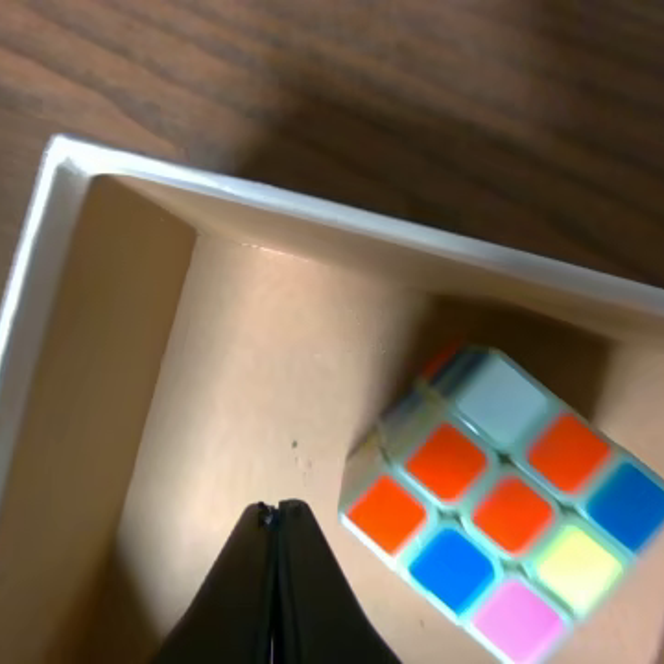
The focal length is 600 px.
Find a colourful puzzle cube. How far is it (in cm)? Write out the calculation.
Pixel: (521, 498)
Opposite edges: (424, 593), (572, 411)
Apparent span = sqrt((572 - 424)^2 + (593 - 411)^2) = 235 px
Real span: about 5.4 cm
Depth = focal length * real span / apparent span = 600 * 5.4 / 235 = 13.8 cm
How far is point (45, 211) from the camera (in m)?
0.106
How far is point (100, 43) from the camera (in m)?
0.210
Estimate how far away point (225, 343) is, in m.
0.205
